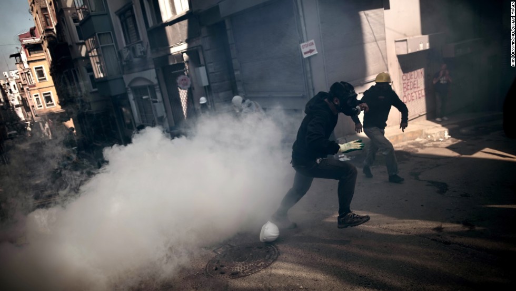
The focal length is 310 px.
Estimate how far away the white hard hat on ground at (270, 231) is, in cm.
403.1
